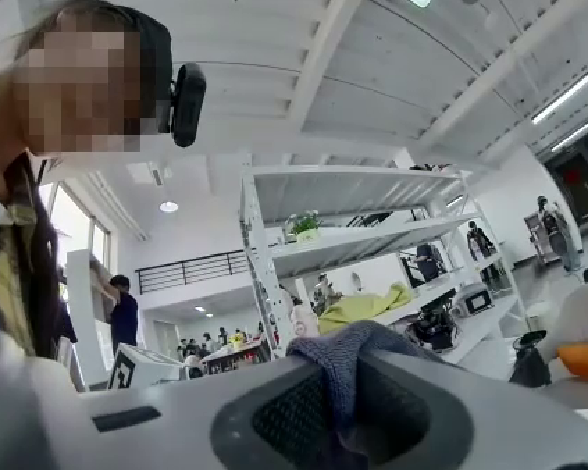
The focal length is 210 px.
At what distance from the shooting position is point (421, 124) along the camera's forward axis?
2.34 metres

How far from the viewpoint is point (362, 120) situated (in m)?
2.19

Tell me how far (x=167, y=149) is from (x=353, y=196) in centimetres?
160.1

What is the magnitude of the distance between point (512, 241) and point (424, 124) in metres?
3.96

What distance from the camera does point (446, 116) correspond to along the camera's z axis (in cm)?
208.4

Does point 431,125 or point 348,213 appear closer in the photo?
point 348,213

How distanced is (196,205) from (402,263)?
6.85 metres

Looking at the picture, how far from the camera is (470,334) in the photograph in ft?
3.16

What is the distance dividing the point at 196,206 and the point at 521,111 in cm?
904.4

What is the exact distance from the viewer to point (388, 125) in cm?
231.2

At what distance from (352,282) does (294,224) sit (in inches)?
196.49

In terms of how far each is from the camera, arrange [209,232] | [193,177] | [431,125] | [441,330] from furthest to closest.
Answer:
1. [209,232]
2. [193,177]
3. [431,125]
4. [441,330]

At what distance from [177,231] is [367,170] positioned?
7193 mm

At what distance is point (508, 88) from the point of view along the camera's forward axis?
159.7 cm

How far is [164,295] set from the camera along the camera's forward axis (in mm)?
6359

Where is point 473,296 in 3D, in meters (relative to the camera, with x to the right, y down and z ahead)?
(1.477, 0.523, 1.301)

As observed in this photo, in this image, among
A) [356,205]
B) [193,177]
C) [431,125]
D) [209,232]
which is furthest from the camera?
[209,232]

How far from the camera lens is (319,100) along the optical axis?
186.8 cm

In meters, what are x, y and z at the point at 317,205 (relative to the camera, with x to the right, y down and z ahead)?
(0.170, -0.222, 1.543)

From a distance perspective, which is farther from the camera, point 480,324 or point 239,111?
point 239,111

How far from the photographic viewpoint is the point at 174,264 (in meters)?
6.62

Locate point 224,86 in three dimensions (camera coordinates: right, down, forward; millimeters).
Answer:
(-623, -1207, 1576)

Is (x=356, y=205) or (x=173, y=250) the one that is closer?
(x=356, y=205)
